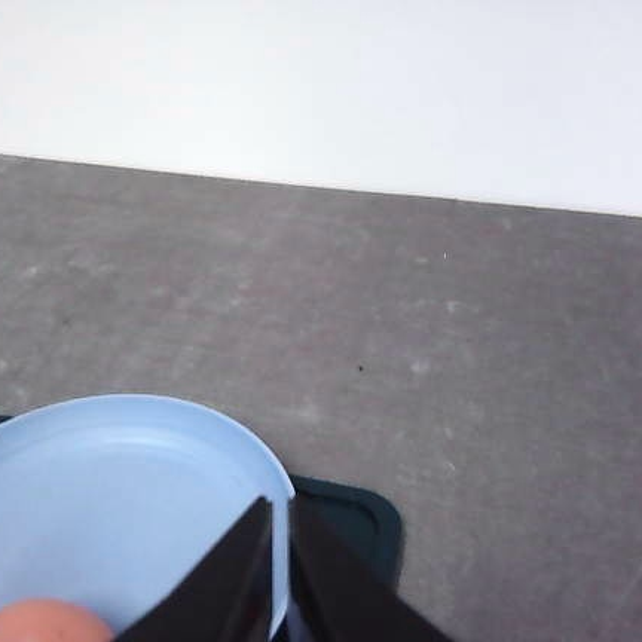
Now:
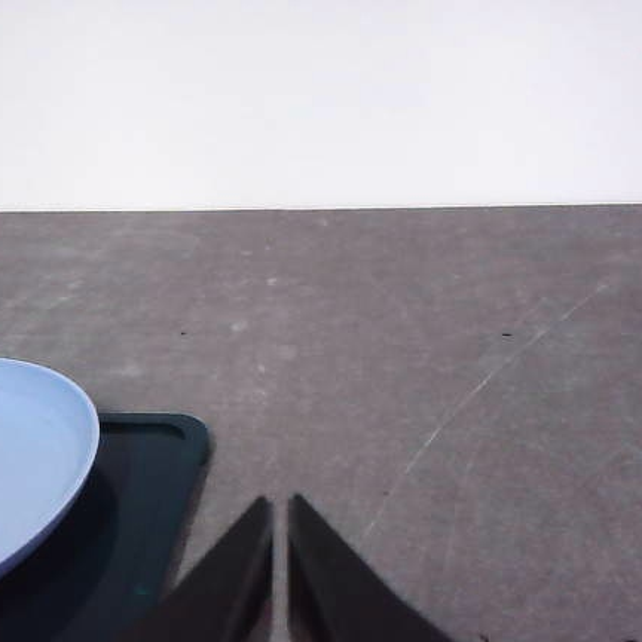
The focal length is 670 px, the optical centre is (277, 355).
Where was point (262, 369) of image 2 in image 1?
[449, 433]
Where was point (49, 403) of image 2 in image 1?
[243, 465]
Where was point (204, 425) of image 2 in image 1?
[395, 509]
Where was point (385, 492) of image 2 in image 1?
[596, 634]
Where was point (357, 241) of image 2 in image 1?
[546, 257]
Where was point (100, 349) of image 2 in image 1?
[277, 379]
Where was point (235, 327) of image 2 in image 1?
[416, 368]
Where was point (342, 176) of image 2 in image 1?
[533, 171]
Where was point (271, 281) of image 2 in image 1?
[451, 306]
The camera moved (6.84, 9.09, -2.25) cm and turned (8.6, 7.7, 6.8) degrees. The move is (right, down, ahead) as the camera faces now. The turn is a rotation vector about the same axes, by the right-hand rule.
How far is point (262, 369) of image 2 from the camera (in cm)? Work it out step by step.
Same point in image 1: (449, 433)
Lens distortion: small
Corrected for the turn = (449, 433) rotated by (-8.6, -7.7, -6.8) degrees = (373, 518)
Shift in y = 518 - 369 = 149 px
Pixels from centre = 518 - 355 = 163 px
Depth = (focal length * move down - pixels from centre * move ahead) / shift = (670 * 9.09 - 163 * (-2.25)) / 149 = (6090.3 - (-366.75)) / 149 = 6457.05 / 149 = 43.3 cm
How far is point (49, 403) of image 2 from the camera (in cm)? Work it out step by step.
Same point in image 1: (243, 465)
Lens distortion: small
Corrected for the turn = (243, 465) rotated by (-8.6, -7.7, -6.8) degrees = (169, 583)
Shift in y = 583 - 403 = 180 px
Pixels from centre = 583 - 355 = 228 px
Depth = (focal length * move down - pixels from centre * move ahead) / shift = (670 * 9.09 - 228 * (-2.25)) / 180 = (6090.3 - (-513)) / 180 = 6603.3 / 180 = 36.7 cm
